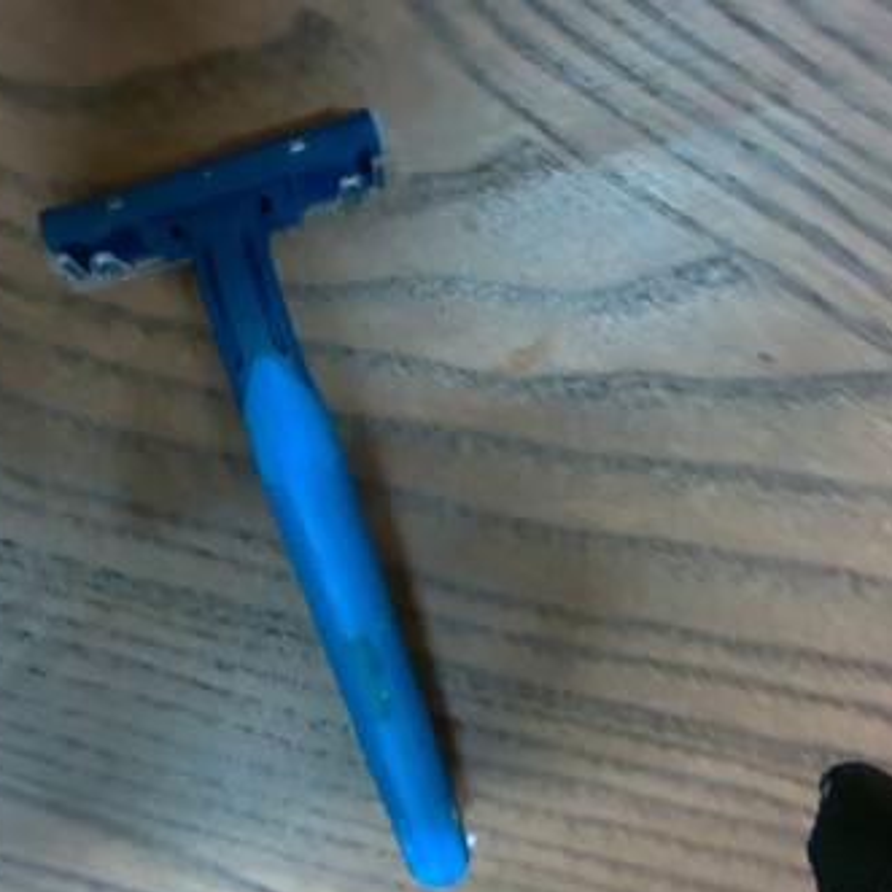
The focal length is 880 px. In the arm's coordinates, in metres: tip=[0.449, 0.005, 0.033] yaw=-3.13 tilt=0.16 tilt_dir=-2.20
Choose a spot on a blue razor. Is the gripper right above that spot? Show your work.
Blue razor: pixel (203, 214)
Going straight down, the gripper lands at: (370, 677)
Gap right in the image: about -0.018 m
Gap up in the image: about 0.060 m
Image right, in the arm's axes = (cos(yaw), sin(yaw)) = (cos(-3.13), sin(-3.13)) = (-1.000, -0.012)
Image up, in the arm's axes = (-sin(yaw), cos(yaw)) = (0.012, -1.000)
Move = gap right * image right + gap up * image up = -0.018 * (-1.000, -0.012) + 0.060 * (0.012, -1.000) = (0.019, -0.060) m
New position = tip + move = (0.449, 0.005) + (0.019, -0.060) = (0.468, -0.055) m
Distance to move = sqrt(0.019^2 + (-0.060)^2) = 0.063 m
Lined up (within 0.02 m)? 0.063 >= 0.02, so no
